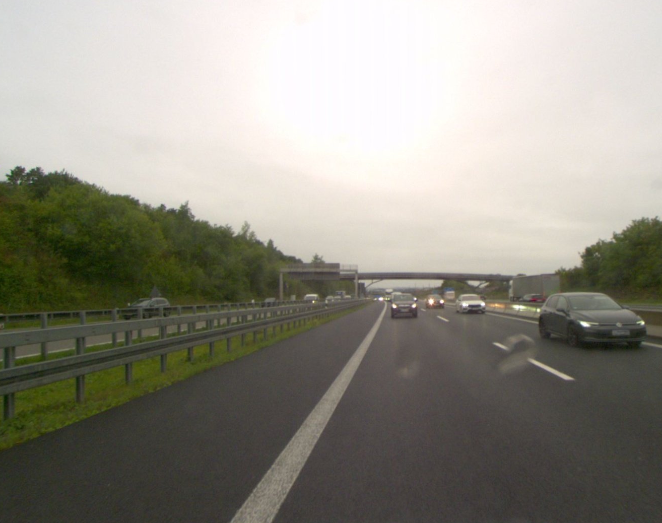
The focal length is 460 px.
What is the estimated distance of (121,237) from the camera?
49830mm

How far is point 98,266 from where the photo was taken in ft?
151

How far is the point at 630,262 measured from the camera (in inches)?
2300

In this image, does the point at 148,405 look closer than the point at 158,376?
Yes

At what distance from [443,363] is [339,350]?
412 centimetres

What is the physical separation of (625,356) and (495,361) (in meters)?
3.31

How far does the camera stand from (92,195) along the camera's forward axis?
47.4m

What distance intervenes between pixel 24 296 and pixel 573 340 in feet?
127

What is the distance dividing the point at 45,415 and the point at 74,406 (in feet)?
1.48

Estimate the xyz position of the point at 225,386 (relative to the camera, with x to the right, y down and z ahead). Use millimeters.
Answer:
(-1928, 2426, 8990)

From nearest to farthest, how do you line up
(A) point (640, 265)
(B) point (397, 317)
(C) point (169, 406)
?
(C) point (169, 406) → (B) point (397, 317) → (A) point (640, 265)

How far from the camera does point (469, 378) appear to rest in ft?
27.5

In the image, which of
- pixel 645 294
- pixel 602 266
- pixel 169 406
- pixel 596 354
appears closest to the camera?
pixel 169 406

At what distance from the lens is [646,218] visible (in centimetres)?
5740

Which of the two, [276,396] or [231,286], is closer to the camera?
[276,396]

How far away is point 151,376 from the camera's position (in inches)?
428

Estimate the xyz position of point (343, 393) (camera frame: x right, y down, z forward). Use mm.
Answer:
(277, 2264, 7692)

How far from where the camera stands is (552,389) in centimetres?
712

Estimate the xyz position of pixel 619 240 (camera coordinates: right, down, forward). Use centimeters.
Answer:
(4153, -301, 6077)

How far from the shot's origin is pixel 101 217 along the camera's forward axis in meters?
48.8

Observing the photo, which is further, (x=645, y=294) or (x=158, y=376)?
(x=645, y=294)

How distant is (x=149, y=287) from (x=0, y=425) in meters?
49.9

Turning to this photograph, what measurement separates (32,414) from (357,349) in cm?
829
